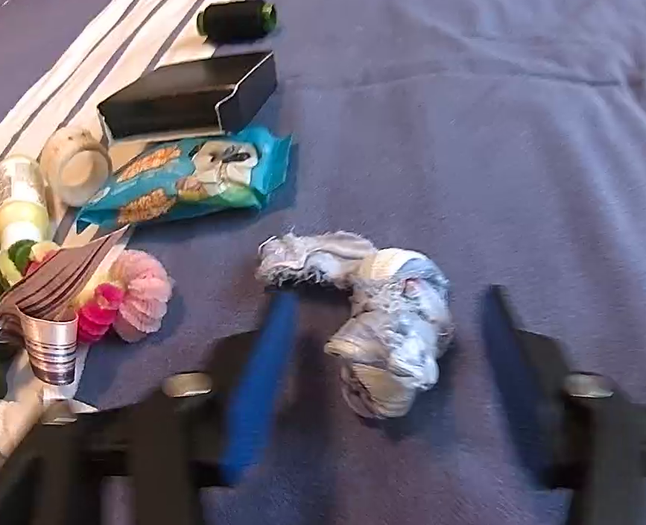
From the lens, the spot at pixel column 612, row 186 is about 156 millimetres away.
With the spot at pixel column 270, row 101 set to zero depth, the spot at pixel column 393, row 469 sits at -114 millimetres.
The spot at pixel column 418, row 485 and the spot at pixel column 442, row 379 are 32 millimetres apart.
